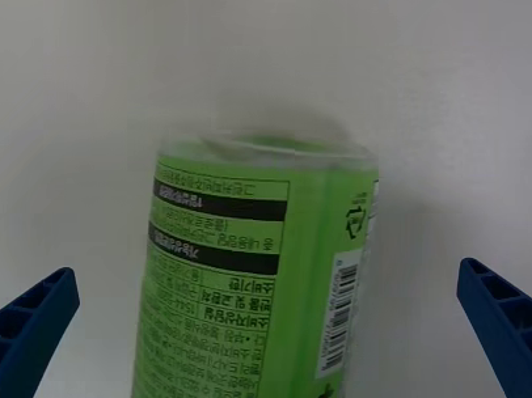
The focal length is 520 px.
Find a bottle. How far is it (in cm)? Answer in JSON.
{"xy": [254, 341], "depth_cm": 12.2}
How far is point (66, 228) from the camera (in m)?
0.192
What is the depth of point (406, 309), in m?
0.173
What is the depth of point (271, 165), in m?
0.120
